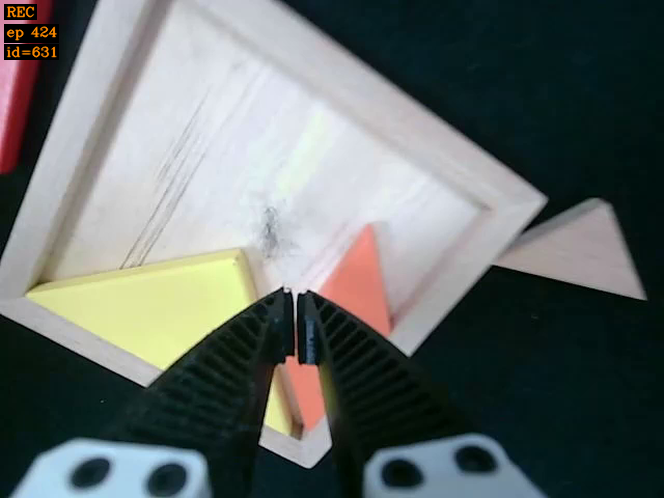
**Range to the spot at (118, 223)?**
I'd say 14.3 cm.

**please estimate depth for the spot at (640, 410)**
It's about 16.6 cm away.

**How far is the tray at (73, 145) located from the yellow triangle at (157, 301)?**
That's roughly 5.2 cm.

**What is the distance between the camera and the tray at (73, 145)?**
Maybe 13.1 cm.

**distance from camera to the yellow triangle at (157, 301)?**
15.1 cm from the camera.

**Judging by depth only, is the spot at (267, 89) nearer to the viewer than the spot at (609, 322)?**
yes

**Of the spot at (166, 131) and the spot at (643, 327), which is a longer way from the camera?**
The spot at (643, 327) lies farther out.

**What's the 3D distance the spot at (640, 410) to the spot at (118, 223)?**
It comes to 18.7 cm.

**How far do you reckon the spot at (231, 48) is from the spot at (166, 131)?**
approx 3.0 cm

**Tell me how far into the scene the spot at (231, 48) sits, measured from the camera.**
Looks like 12.2 cm.

